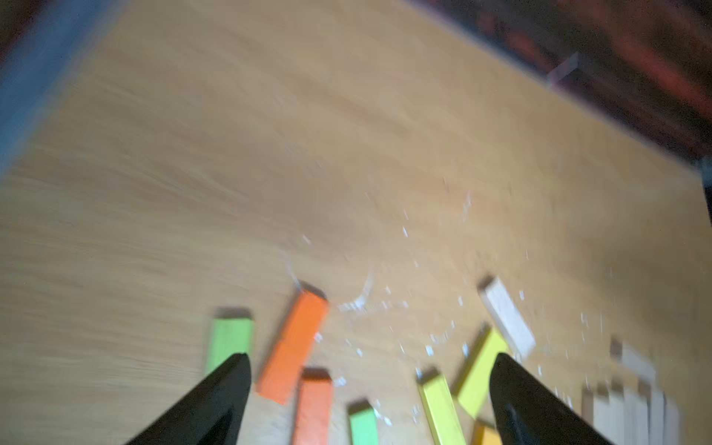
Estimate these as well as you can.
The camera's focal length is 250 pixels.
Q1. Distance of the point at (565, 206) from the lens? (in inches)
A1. 16.5 inches

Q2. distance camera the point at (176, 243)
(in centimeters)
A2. 23.0 centimeters

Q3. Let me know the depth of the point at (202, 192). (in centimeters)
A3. 24.6 centimeters

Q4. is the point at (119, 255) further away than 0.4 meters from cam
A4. Nope

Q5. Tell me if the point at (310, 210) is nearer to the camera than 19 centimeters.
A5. Nope

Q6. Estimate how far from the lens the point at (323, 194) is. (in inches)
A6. 11.2 inches

